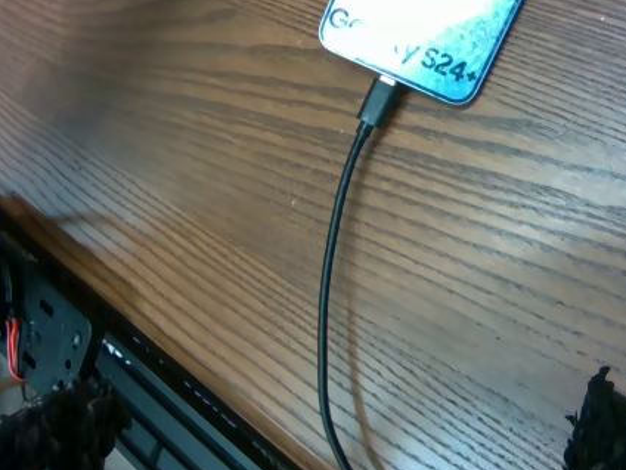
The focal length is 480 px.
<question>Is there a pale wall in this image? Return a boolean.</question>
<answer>false</answer>
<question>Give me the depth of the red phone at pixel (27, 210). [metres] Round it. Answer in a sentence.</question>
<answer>I can't spot any red phone.</answer>
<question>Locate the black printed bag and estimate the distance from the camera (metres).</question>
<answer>There isn't a black printed bag in this view.</answer>
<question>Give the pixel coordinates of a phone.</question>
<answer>(433, 21)</answer>
